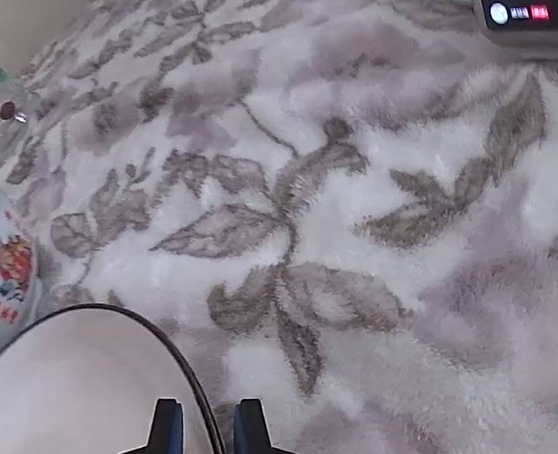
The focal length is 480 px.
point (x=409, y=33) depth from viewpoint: 18.3cm.
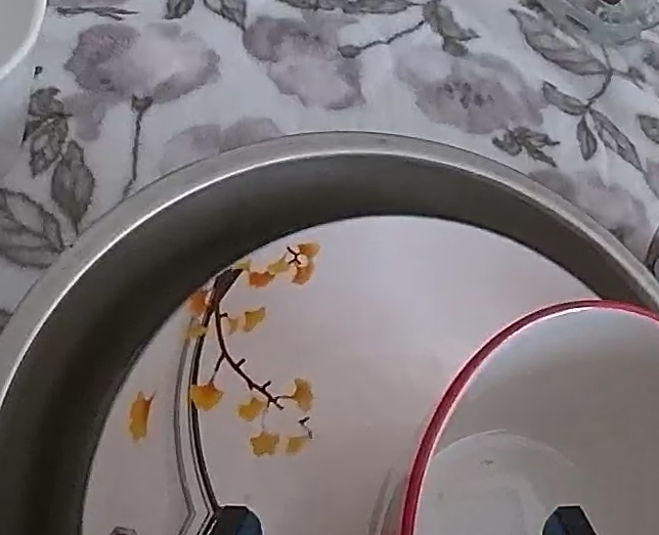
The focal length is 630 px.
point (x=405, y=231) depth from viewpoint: 17.6cm.
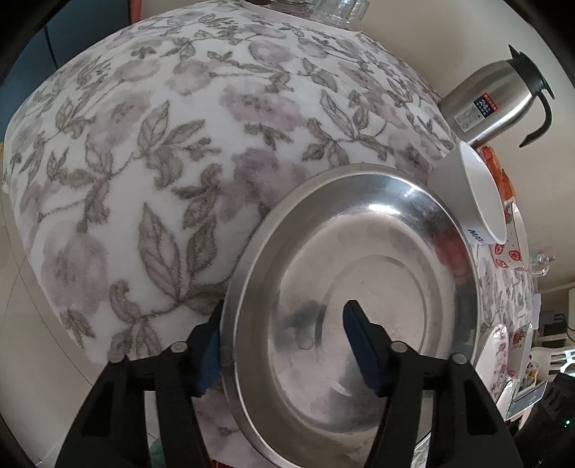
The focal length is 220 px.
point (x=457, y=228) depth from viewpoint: 15.8cm.
